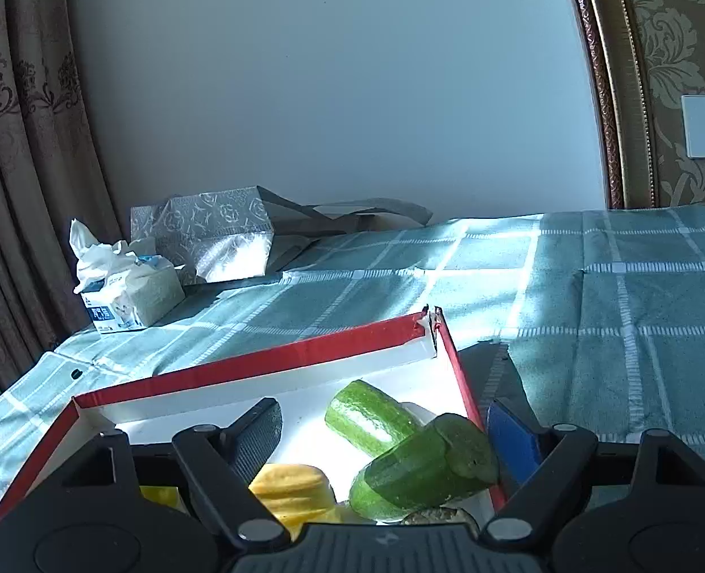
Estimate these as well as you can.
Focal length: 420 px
Q1. point 37,423 vs point 658,136, which is further away
A1. point 658,136

Q2. Is point 317,515 nearer than 39 cm to the camera or not?
A2. yes

Q3. the camera and point 104,193 more than 300 cm apart?
A3. no

Q4. does the camera sit more than 39 cm from point 170,99
A4. yes

Q5. What is the depth value of point 208,463?
A5. 7.5 cm

Q6. From the camera, how far is point 189,288?
A6. 61.0 cm

